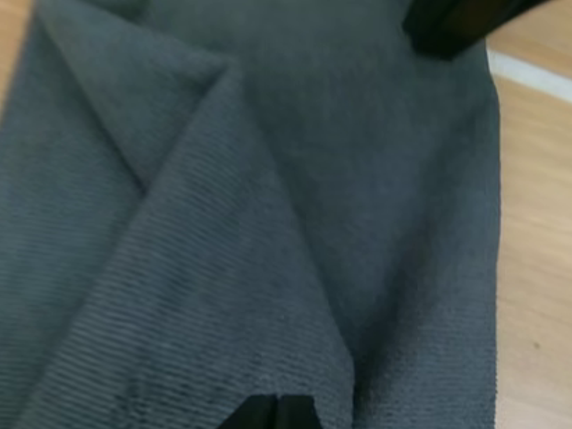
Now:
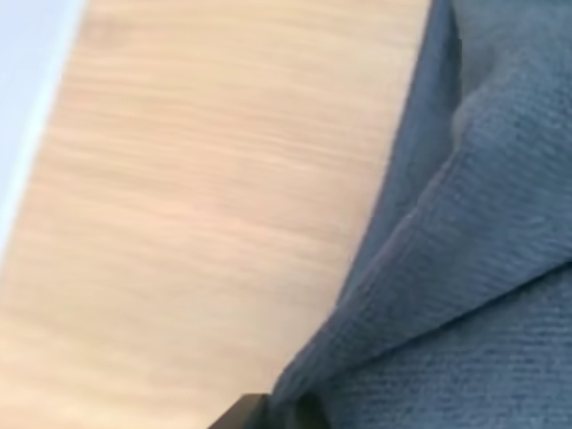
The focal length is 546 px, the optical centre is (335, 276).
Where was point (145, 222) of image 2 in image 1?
out of view
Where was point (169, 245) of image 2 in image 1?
out of view
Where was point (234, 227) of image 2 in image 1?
out of view
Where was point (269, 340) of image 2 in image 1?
out of view
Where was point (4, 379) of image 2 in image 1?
out of view
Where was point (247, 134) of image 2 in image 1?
out of view
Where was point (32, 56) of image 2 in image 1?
out of view
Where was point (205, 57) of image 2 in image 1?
out of view
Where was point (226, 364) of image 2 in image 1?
out of view
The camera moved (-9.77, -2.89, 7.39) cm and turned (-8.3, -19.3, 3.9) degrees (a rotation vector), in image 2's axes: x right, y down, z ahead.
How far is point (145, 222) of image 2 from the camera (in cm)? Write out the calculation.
Match in image 1: out of view, so can't triangulate
Depth: about 18.7 cm
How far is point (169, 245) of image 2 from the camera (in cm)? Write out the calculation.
Match in image 1: out of view, so can't triangulate
Depth: about 18.4 cm
